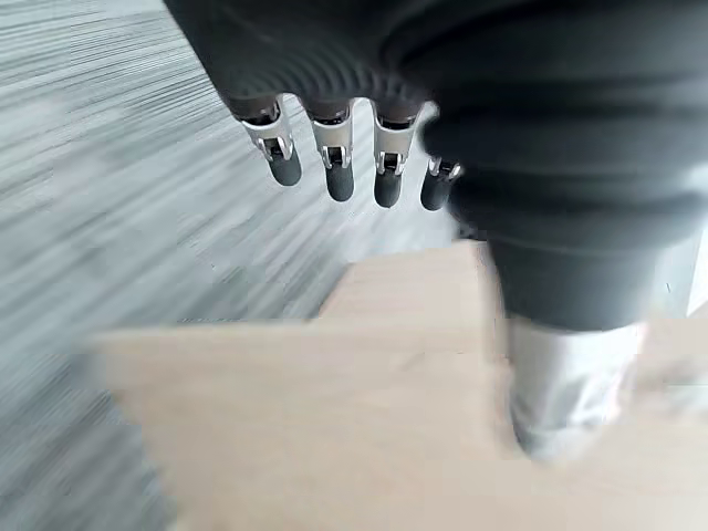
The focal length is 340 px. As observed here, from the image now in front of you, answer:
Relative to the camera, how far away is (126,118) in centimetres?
65.2

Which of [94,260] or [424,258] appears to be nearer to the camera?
[94,260]

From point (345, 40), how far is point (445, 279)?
86.2 cm

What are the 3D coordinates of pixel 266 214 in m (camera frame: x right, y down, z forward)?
(-0.256, -0.186, 0.926)

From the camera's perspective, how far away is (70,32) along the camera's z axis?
58.5 centimetres

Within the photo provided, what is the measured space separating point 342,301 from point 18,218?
0.692m

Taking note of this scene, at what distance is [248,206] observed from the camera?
0.875m

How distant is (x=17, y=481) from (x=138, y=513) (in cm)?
20.7

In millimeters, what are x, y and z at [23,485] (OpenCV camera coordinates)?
(-490, 293, 492)

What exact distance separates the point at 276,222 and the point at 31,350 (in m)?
0.573

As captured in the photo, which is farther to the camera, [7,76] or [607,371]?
[7,76]

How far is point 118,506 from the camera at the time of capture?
594 millimetres

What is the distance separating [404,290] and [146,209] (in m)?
0.610

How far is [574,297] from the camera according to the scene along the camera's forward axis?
6.4 centimetres

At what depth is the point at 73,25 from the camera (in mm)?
591

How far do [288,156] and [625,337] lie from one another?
14.9cm

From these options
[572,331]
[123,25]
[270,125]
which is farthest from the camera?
[123,25]

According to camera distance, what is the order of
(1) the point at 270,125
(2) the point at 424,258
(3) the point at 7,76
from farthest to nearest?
(2) the point at 424,258, (3) the point at 7,76, (1) the point at 270,125

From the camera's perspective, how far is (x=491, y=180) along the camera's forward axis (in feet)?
0.200

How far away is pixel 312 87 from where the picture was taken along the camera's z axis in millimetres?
77

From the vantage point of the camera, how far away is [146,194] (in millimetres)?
671

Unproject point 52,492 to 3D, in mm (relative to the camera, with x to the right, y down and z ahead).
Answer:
(-470, 320, 519)

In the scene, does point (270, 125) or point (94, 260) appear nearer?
point (270, 125)
